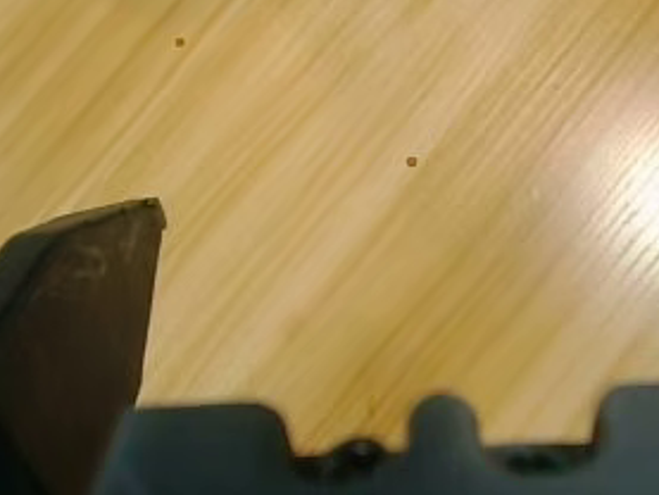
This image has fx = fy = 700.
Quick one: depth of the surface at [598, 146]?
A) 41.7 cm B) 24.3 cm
B)
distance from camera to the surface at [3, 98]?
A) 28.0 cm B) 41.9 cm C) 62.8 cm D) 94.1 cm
A)
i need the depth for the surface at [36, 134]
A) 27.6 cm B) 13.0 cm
A)
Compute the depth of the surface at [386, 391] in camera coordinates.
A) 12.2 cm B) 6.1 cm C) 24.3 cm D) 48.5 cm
C)
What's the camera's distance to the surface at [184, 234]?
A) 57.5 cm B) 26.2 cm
B)
